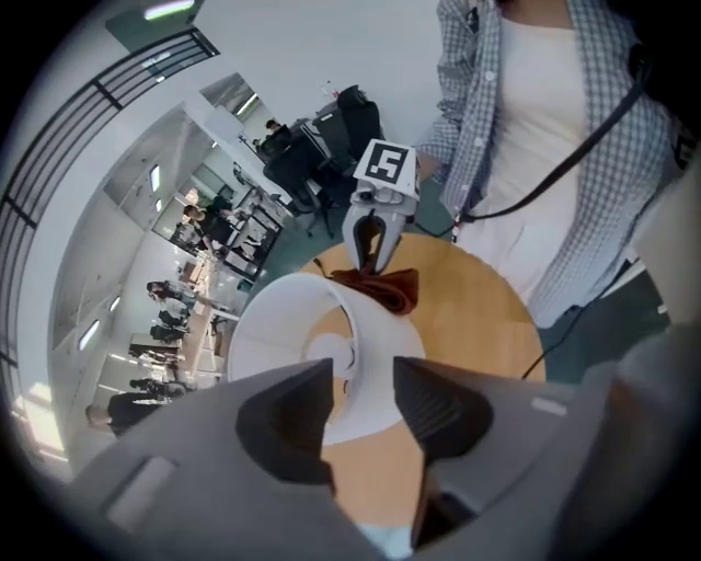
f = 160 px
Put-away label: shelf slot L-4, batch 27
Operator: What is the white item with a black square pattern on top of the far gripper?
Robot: It is a fiducial marker, similar to a QR code.
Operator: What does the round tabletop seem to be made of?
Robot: Wood, or a wood-look material.
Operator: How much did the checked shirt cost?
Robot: Can't tell from the photo.
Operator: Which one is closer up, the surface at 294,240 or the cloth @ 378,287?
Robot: Of the surface at 294,240 and the cloth @ 378,287, nearest the camera position is the cloth @ 378,287.
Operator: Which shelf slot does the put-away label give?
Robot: Slot L-4.
